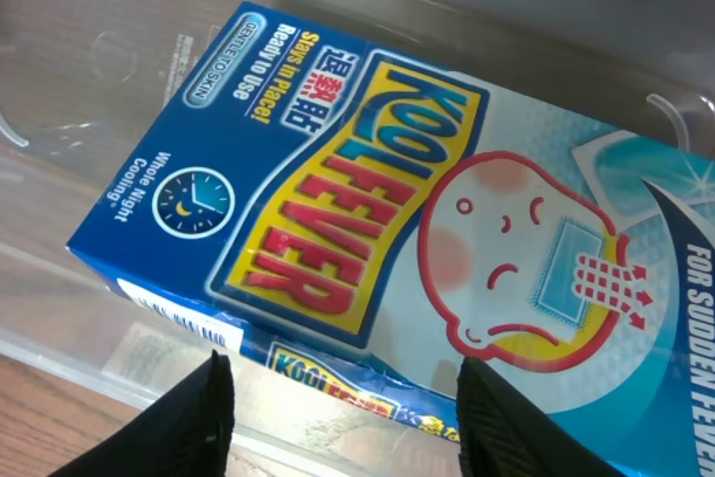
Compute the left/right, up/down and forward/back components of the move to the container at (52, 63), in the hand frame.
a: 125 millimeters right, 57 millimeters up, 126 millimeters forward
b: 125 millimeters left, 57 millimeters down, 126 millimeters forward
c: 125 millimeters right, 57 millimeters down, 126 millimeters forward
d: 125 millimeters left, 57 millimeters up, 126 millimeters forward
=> d
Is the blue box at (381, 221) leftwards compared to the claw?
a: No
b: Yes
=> a
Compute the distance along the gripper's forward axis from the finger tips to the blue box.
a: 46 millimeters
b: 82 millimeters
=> a
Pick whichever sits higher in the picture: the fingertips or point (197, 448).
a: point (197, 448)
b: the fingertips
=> b
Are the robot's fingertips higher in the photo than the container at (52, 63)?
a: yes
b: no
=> b
